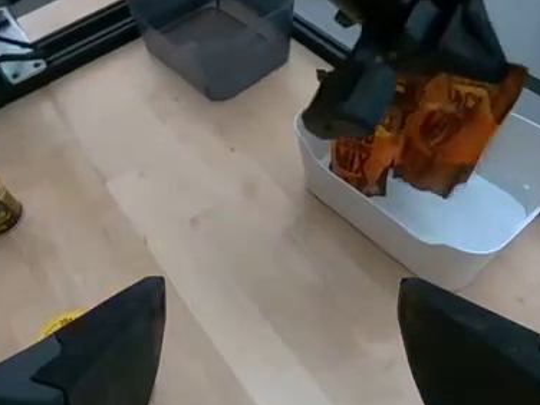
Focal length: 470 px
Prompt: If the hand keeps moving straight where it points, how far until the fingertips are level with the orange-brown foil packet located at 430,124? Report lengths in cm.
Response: 25.8 cm

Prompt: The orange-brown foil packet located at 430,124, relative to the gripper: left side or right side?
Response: right

